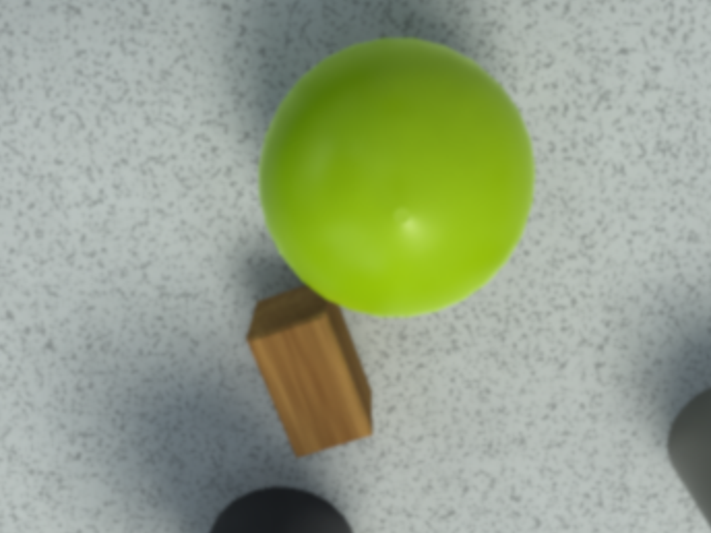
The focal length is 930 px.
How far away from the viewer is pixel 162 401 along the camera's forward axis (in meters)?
0.28

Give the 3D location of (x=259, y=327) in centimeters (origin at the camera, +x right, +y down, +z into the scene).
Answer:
(-2.6, 1.6, 24.9)

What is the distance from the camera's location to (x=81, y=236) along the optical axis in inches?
10.51

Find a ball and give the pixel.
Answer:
(397, 178)

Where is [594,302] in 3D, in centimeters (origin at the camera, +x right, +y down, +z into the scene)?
(7.0, 1.1, 27.3)

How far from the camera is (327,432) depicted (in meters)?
0.25

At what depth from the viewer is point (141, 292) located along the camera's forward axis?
272 mm

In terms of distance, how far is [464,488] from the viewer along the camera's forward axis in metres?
0.29

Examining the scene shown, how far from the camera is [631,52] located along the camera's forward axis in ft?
0.82

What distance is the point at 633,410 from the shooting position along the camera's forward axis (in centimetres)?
28.4

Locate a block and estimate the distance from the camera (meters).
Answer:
(311,370), 0.246 meters

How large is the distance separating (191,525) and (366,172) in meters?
0.16

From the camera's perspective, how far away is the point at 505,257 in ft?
0.71
